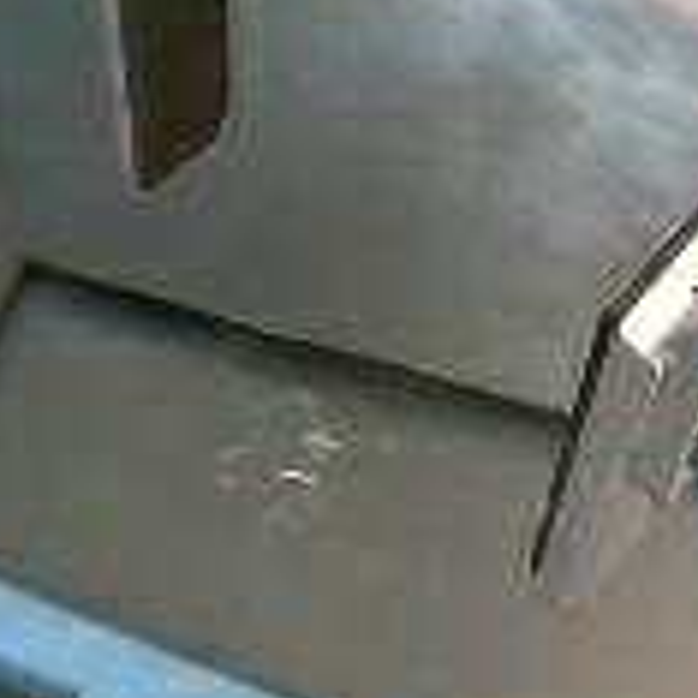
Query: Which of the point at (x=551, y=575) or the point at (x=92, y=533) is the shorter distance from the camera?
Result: the point at (x=551, y=575)
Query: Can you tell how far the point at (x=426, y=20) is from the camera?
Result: 14.0 in
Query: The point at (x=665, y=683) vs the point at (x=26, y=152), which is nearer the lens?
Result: the point at (x=665, y=683)
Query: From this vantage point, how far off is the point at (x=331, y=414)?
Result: 13.9 in
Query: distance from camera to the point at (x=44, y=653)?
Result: 10.7 in
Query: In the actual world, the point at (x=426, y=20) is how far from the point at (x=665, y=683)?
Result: 7.6 in
